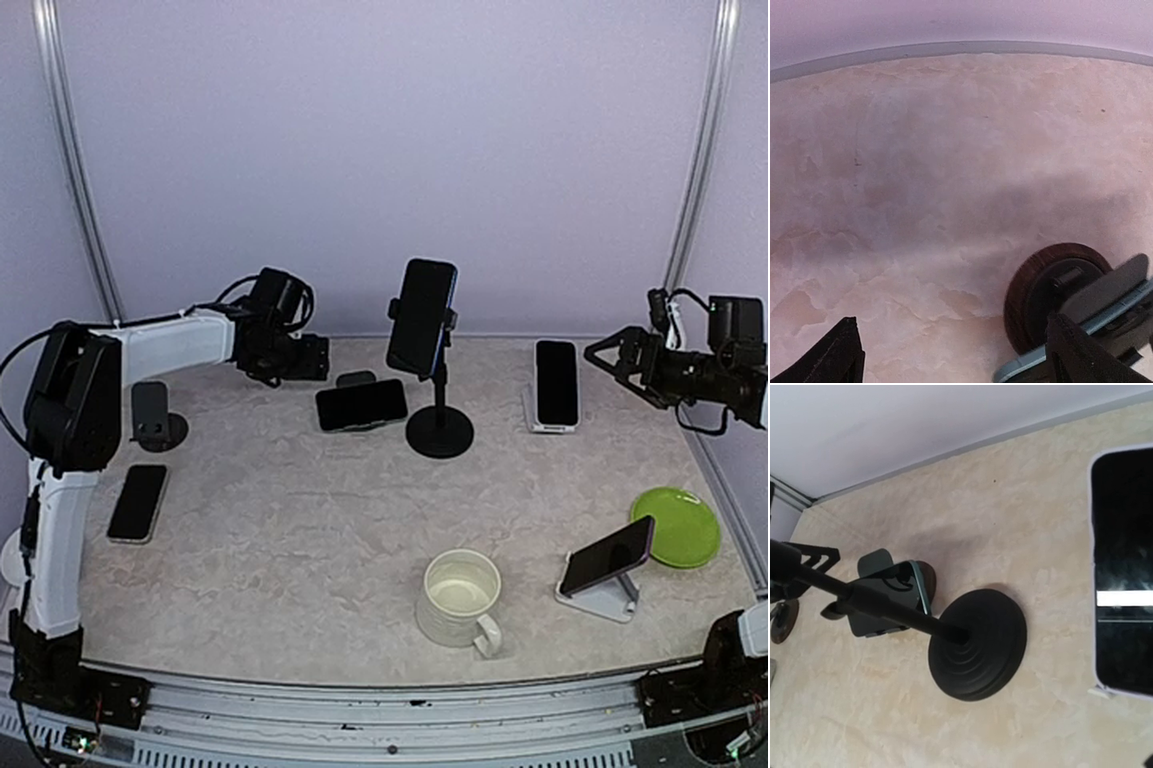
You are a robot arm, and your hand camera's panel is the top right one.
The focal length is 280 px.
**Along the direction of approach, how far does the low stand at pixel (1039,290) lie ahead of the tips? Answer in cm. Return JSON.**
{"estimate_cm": 6}

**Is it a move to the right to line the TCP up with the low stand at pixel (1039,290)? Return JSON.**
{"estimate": true}

